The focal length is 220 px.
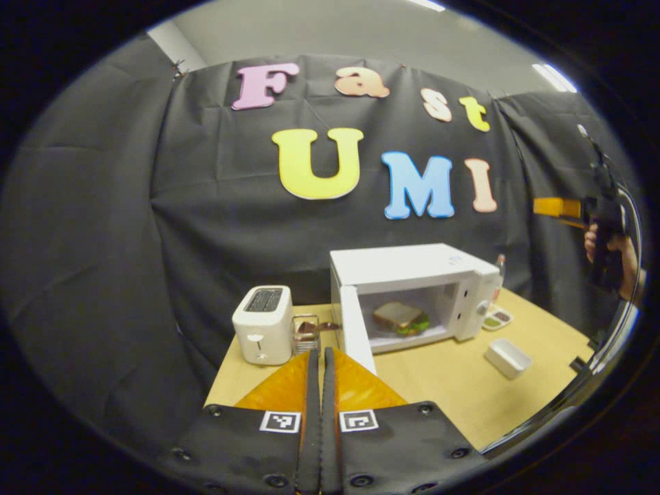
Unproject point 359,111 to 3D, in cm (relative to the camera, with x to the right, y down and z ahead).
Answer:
(14.3, -68.8, 79.8)

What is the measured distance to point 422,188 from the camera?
90.3 centimetres

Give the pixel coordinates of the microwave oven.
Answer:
(414,292)

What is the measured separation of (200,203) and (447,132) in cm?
122.3

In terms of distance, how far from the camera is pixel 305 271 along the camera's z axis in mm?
873

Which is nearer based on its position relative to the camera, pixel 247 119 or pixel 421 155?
pixel 247 119

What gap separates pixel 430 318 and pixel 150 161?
1.255 meters

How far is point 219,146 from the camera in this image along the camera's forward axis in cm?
72.1

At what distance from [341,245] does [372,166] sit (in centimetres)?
39.6

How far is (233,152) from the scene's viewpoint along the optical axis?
0.740 m

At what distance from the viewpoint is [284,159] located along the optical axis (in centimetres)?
78.5

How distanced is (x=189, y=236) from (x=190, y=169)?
31.2 centimetres

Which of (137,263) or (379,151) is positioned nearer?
(137,263)

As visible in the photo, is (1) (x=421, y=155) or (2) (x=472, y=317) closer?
(2) (x=472, y=317)

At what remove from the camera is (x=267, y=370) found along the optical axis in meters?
0.493

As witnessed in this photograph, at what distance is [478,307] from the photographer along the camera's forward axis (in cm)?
51.8

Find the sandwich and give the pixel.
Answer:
(399, 318)

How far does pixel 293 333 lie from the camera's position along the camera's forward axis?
571mm

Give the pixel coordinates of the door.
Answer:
(356,337)

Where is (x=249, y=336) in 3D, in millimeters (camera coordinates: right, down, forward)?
(-194, 249, 475)
